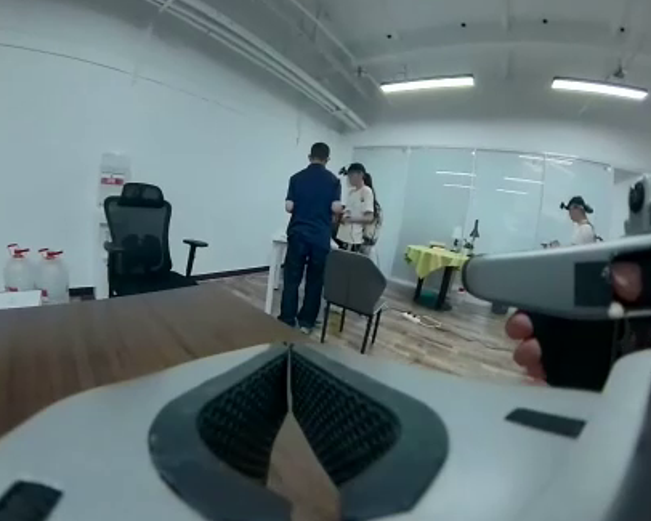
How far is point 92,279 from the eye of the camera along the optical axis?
5.732 ft

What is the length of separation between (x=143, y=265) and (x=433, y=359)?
2.53 metres

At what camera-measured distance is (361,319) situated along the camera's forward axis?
8.783 feet

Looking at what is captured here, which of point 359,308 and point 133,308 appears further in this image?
point 359,308

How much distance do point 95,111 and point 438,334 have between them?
13.530 ft

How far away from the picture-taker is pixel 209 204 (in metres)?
2.67

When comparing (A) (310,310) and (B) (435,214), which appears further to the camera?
(B) (435,214)

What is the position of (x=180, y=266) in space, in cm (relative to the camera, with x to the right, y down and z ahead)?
(-170.3, 11.8, 256.7)

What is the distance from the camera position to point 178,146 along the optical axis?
7.051 ft

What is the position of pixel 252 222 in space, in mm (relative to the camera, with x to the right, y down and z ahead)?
(-1041, -541, 3321)

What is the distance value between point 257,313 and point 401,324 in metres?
2.30

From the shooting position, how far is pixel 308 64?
3115 millimetres

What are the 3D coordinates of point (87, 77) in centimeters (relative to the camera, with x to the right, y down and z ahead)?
(-211.8, -159.6, 115.2)

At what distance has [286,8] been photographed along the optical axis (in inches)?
86.62

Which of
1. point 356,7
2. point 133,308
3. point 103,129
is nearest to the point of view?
point 133,308

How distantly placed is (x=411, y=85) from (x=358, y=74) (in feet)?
2.48

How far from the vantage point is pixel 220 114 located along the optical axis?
8.025 ft

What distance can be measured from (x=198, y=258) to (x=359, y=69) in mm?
3287

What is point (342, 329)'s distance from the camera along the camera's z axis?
2.34 meters

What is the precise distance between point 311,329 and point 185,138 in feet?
7.94

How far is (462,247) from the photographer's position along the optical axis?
138.41 inches

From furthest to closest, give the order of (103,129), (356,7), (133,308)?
(356,7)
(103,129)
(133,308)

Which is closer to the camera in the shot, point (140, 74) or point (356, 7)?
point (140, 74)
